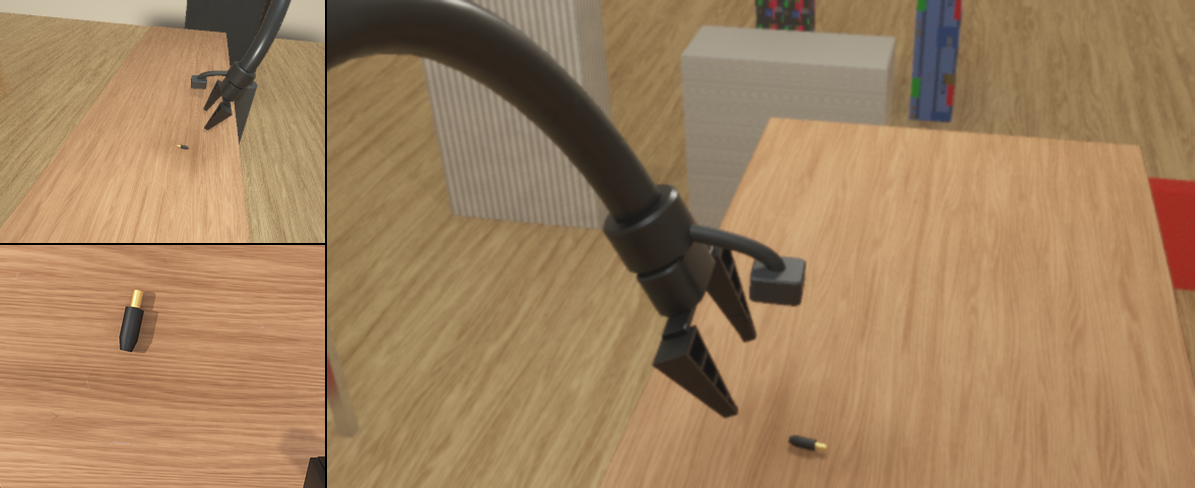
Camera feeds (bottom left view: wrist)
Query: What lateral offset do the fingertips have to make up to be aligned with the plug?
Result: From here, 2.2 cm to the left.
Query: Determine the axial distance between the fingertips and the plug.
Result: 10.6 cm more.
